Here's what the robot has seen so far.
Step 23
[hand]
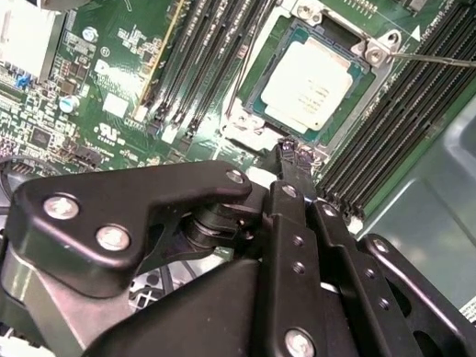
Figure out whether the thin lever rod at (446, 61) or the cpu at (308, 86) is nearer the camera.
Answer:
thin lever rod
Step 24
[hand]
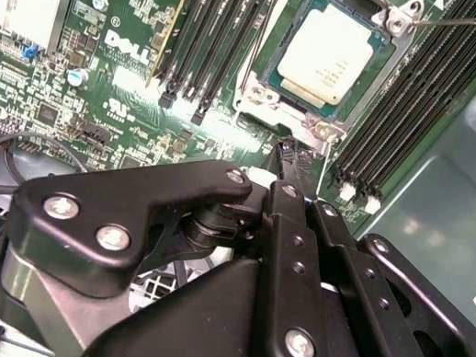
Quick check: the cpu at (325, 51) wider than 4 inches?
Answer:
no
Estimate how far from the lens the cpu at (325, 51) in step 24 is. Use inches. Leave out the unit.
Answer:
7.8
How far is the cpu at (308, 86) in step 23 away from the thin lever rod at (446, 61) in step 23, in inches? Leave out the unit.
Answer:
2.9
